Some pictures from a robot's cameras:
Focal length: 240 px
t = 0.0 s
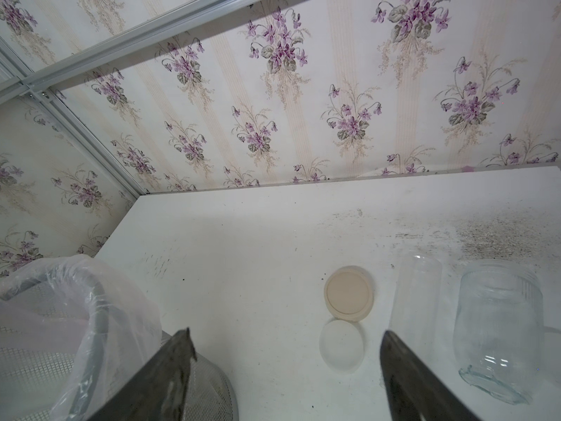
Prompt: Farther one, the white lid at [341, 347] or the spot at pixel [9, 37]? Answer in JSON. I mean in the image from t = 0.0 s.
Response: {"answer": "spot at pixel [9, 37]"}

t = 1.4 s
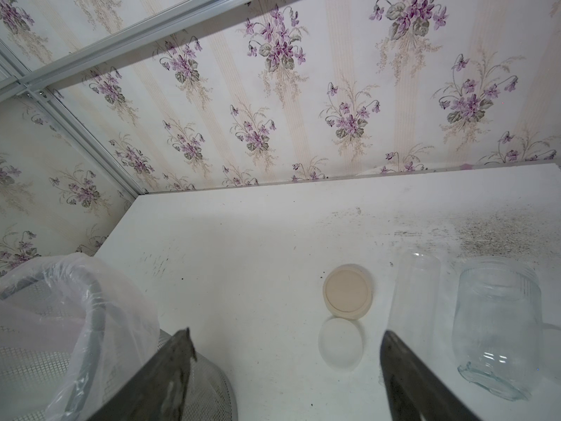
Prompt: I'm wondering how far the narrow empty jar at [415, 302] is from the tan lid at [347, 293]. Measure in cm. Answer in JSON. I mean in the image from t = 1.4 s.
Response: {"answer_cm": 10.3}

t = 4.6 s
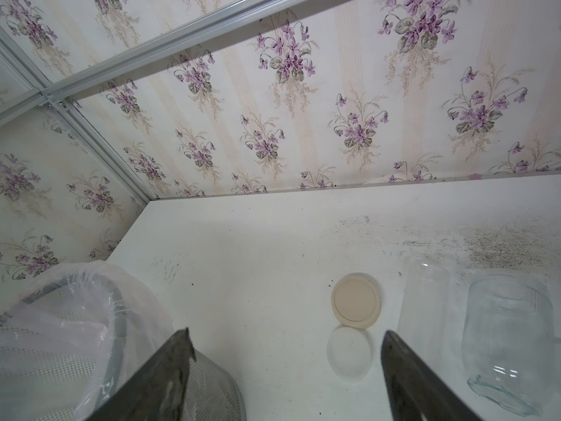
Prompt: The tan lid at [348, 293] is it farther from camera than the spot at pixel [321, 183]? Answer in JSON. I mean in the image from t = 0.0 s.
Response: {"answer": false}

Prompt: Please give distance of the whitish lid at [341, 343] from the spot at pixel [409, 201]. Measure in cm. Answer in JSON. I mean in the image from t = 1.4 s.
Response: {"answer_cm": 29.7}

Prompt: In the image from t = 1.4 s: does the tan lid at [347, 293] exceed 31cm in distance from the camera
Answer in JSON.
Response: {"answer": true}

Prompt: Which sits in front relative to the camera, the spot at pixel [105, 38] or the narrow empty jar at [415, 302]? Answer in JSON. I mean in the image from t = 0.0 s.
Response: {"answer": "narrow empty jar at [415, 302]"}

